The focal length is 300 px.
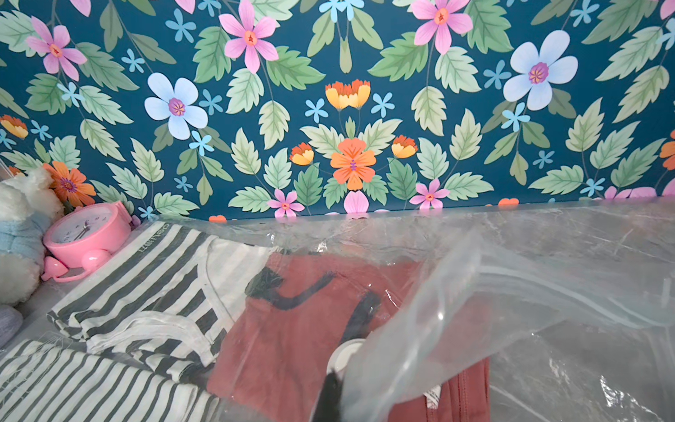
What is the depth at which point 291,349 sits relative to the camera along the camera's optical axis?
328 millimetres

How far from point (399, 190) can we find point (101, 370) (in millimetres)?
435

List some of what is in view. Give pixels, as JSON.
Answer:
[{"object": "vacuum bag", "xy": [537, 300]}]

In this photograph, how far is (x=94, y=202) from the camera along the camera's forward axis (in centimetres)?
54.1

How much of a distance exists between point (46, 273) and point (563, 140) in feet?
2.51

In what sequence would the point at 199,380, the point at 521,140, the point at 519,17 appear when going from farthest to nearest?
the point at 521,140
the point at 519,17
the point at 199,380

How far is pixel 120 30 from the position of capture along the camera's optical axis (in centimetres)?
38.8

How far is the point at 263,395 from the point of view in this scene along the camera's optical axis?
0.29 m

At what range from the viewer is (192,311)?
381 mm

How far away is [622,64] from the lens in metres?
0.36

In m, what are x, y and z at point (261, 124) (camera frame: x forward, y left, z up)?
(0.444, 0.110, 0.117)

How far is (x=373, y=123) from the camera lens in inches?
16.94

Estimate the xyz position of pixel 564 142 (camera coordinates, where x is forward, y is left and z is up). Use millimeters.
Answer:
(418, -323, 91)

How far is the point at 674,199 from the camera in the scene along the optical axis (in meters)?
0.43

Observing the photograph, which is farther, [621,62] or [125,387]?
[621,62]

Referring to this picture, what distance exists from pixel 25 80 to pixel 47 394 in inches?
15.12

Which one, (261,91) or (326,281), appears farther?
(261,91)

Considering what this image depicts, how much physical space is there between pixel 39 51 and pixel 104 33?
0.317 feet
